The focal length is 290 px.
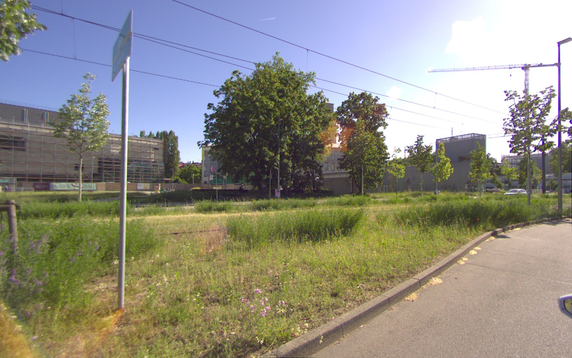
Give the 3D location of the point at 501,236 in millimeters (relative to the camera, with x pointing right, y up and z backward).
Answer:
(6115, -1520, -8393)

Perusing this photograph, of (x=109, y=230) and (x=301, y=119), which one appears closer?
(x=109, y=230)

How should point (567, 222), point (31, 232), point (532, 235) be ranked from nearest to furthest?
point (31, 232) → point (532, 235) → point (567, 222)

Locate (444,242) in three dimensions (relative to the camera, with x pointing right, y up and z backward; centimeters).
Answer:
(361, -136, -675)

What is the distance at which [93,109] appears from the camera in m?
13.4

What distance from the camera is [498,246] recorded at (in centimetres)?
705

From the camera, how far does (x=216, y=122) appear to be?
2976 cm

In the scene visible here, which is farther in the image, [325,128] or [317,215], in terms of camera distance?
[325,128]

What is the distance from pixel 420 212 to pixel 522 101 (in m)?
8.79

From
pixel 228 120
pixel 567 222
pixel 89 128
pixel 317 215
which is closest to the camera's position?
pixel 317 215

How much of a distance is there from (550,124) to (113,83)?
17.3 meters

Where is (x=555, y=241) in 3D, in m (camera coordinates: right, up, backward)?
(7.06, -1.53, -7.76)

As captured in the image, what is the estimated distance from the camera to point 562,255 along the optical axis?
245 inches

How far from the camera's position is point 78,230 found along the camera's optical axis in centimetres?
476

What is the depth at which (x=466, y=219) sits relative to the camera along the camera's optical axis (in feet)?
32.1

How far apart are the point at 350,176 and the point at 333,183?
5.77 m

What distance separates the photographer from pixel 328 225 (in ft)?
24.1

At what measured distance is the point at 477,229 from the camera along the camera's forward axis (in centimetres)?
885

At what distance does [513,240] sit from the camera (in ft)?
26.2

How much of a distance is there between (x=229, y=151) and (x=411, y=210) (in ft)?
72.0

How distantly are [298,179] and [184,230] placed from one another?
37075mm

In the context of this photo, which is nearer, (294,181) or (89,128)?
(89,128)

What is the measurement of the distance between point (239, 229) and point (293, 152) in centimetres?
3335
